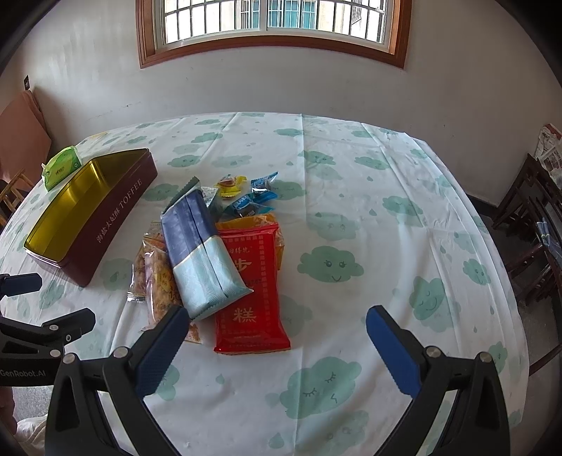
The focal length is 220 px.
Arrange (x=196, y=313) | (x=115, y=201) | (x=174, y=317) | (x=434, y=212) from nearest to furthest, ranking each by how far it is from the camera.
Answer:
1. (x=174, y=317)
2. (x=196, y=313)
3. (x=115, y=201)
4. (x=434, y=212)

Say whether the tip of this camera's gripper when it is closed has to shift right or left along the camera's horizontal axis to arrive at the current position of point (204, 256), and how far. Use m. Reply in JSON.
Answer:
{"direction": "left", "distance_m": 0.056}

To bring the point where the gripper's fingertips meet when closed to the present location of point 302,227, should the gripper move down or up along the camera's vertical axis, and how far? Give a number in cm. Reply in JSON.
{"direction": "up", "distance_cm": 5.4}

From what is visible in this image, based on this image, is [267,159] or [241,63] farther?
[241,63]

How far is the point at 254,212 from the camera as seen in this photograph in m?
0.232

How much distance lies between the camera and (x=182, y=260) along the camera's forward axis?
0.539 ft

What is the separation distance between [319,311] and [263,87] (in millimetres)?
1196

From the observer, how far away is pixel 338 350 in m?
0.160

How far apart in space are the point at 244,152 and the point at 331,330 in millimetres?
317

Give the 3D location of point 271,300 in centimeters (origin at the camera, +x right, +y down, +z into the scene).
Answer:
(-0.4, 4.5, 16.1)

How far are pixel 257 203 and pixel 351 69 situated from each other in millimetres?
1106

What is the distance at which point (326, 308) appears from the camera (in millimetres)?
185

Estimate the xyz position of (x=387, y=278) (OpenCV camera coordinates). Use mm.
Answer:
(117, 38, 204)

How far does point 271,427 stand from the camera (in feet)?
0.387

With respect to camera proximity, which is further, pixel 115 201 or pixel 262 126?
pixel 262 126

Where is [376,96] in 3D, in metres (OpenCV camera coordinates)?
(0.551, -0.805, 0.896)

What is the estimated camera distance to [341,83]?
0.881 metres

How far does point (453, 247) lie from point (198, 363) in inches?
13.43

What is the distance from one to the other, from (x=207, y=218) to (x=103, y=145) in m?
0.620

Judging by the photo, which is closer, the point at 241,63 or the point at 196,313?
the point at 196,313

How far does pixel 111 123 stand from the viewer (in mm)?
1088

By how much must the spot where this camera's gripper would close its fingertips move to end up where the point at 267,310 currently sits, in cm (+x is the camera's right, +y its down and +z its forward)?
(-0.8, 1.6, 3.0)

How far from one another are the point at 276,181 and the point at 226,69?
1.069 metres

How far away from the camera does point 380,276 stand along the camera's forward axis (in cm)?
20.5

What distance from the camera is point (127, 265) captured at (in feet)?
0.674

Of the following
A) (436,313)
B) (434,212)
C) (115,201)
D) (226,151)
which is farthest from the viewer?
(226,151)

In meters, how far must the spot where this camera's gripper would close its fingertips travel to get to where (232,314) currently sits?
0.050
